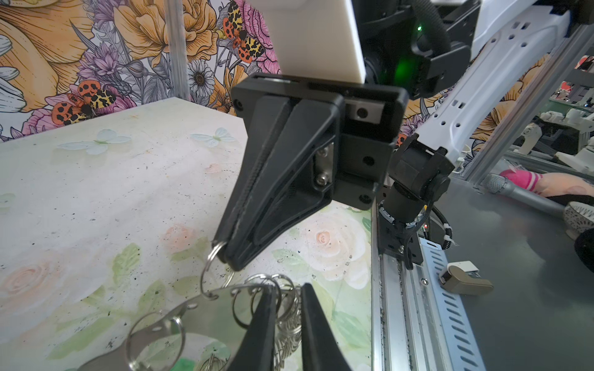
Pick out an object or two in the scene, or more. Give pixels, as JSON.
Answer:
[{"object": "key ring", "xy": [203, 279]}]

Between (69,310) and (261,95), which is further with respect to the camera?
(69,310)

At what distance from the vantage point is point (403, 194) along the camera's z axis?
1.194 ft

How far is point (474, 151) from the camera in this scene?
59.8 cm

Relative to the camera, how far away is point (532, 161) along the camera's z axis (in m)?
0.810

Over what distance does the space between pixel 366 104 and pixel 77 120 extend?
0.747 m

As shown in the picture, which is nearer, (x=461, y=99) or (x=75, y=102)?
(x=461, y=99)

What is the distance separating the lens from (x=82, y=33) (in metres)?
0.503

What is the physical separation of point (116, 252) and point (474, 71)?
0.563 metres

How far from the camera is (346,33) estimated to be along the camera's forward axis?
0.094 meters

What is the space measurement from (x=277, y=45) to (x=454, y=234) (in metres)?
0.488

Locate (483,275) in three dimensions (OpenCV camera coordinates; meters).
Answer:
(0.325, 0.151, 0.350)

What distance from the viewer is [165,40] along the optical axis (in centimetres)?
71.4

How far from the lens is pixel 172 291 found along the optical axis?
248mm

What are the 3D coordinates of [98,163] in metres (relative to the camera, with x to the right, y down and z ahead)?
(-0.376, -0.030, 0.408)

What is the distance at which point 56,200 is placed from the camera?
0.322 metres

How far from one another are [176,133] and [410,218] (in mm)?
578

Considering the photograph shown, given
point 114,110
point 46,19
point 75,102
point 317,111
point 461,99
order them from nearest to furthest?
point 317,111 < point 461,99 < point 46,19 < point 75,102 < point 114,110
